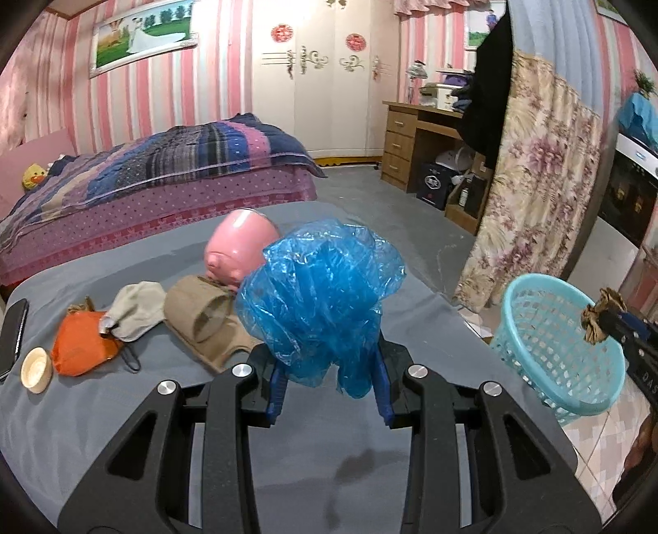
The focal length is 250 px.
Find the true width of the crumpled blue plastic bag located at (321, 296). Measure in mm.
51 mm
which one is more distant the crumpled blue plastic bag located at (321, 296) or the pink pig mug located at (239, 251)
The pink pig mug
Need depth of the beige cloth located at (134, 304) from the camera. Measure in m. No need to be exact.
0.21 m
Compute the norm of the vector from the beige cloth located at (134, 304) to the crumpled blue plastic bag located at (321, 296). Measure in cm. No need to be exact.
24 cm
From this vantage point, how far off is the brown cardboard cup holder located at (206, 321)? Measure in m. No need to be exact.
0.21 m
